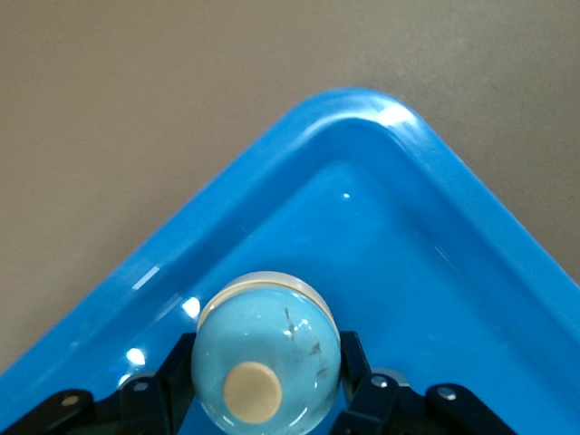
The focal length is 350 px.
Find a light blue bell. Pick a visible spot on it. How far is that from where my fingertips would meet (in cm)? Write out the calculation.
Where the fingertips would meet: pixel (268, 346), depth ≈ 16.4 cm
Light blue bell: pixel (267, 358), depth ≈ 12.1 cm
Forward = object depth - fingertip depth = 12.1 - 16.4 = -4.3 cm
Right of the fingertips ≈ 0.2 cm
Down from the fingertips ≈ -1.1 cm
Straight-line distance = sqrt(forward^2 + right^2 + down^2) = sqrt((-4.3)^2 + 0.2^2 + (-1.1)^2) = 4.4 cm
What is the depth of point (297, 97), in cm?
17.6
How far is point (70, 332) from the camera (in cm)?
14.5
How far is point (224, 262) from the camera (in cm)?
17.0
